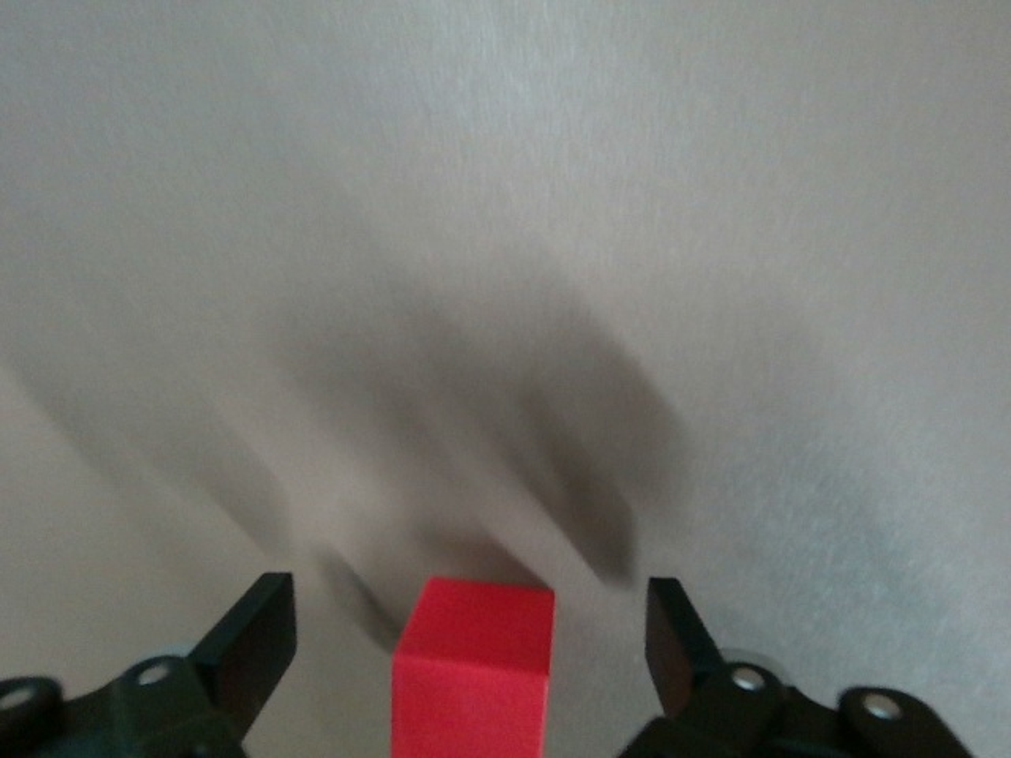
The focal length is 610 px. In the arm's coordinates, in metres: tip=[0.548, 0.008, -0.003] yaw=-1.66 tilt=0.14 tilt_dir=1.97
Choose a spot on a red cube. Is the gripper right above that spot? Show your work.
Red cube: pixel (474, 664)
Where the gripper would land: (472, 617)
Error right in the image ≈ 0.010 m
Error up in the image ≈ 0.015 m (as if seen from straight overhead; perspective puts the point's pixel below the landing spot)
Image right, in the arm's axes = (cos(yaw), sin(yaw)) = (cos(-1.66), sin(-1.66)) = (-0.089, -0.996)
Image up, in the arm's axes = (-sin(yaw), cos(yaw)) = (0.996, -0.089)
Move = error right * image right + error up * image up = 0.010 * (-0.089, -0.996) + 0.015 * (0.996, -0.089) = (0.014, -0.011) m
New position = tip + move = (0.548, 0.008) + (0.014, -0.011) = (0.562, -0.003) m
Length of the move = sqrt(0.014^2 + (-0.011)^2) = 0.018 m
Lined up (within 0.02 m)? 0.018 < 0.02, so yes
